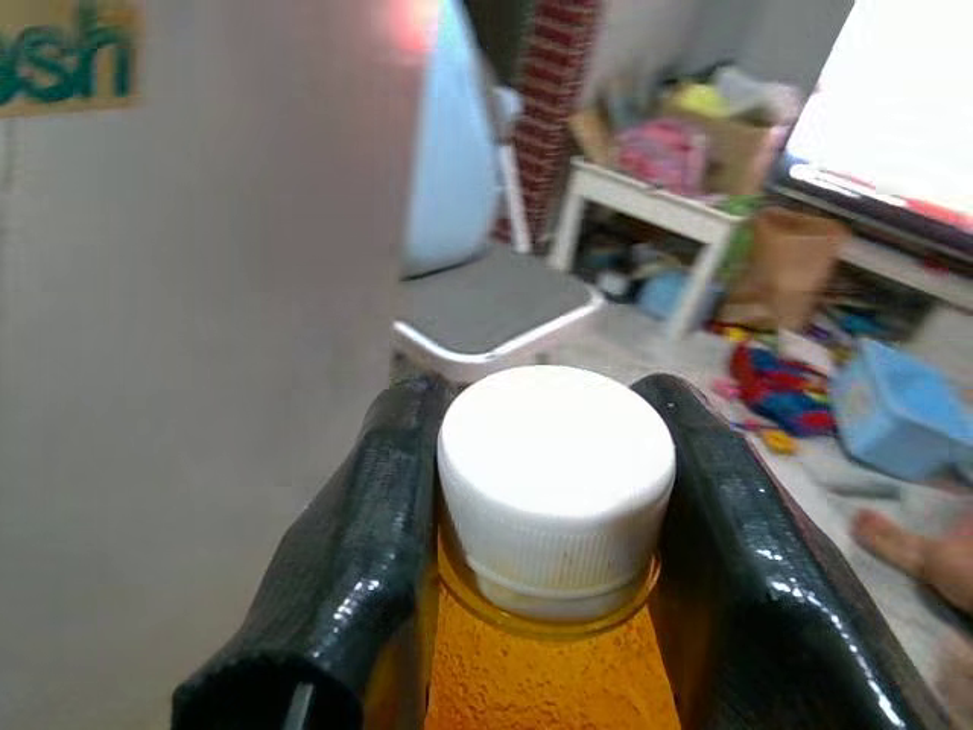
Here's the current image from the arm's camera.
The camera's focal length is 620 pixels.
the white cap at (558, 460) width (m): 0.025
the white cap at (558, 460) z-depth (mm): 69
